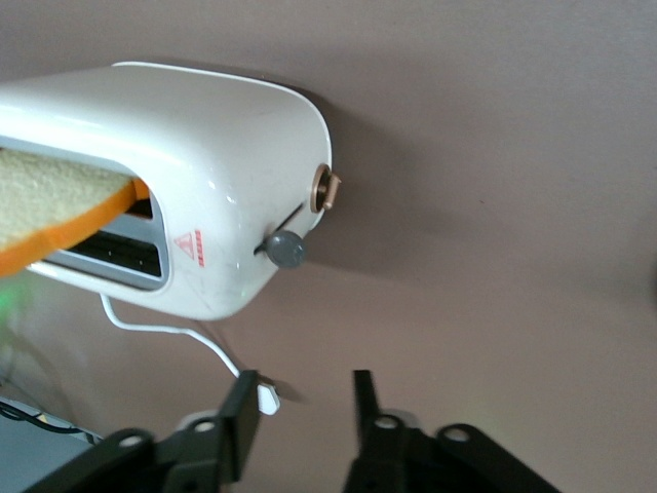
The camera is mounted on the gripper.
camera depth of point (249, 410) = 0.135 m.
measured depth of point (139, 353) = 0.572 m.
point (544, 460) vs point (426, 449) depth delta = 0.335 m.
